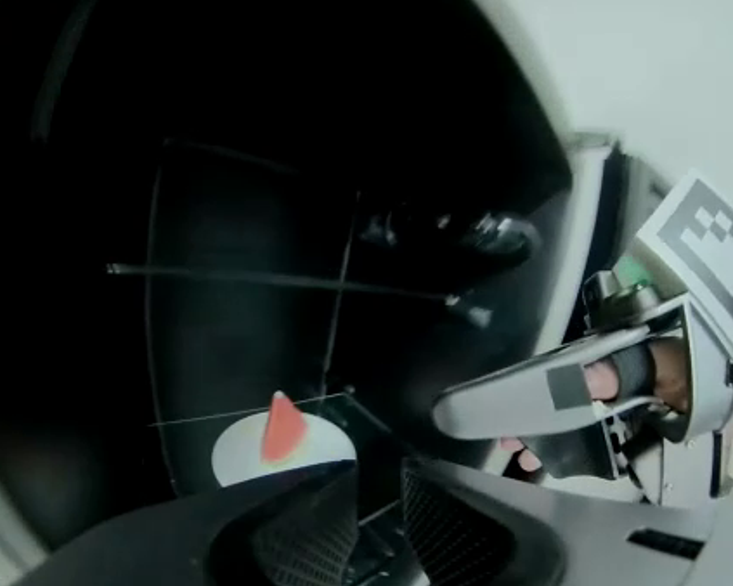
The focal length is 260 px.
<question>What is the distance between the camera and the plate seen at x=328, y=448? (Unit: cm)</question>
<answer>Around 28.1 centimetres.</answer>
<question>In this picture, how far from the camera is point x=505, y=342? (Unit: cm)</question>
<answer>Around 23.3 centimetres.</answer>
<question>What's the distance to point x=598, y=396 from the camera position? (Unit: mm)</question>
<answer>Around 83 millimetres.</answer>
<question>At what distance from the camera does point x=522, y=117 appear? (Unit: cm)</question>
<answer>Around 14.4 centimetres.</answer>
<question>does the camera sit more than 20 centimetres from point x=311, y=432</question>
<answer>Yes.</answer>
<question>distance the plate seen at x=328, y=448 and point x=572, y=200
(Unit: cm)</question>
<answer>Around 36.7 centimetres.</answer>
